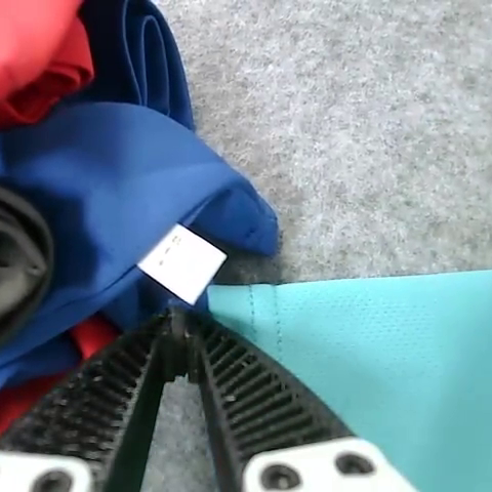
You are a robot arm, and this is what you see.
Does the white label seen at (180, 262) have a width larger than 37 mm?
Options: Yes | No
No
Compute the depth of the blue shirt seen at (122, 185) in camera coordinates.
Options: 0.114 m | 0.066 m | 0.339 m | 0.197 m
0.114 m
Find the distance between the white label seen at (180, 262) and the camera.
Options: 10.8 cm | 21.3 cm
10.8 cm
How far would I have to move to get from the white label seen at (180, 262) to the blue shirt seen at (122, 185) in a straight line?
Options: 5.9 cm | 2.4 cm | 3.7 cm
2.4 cm
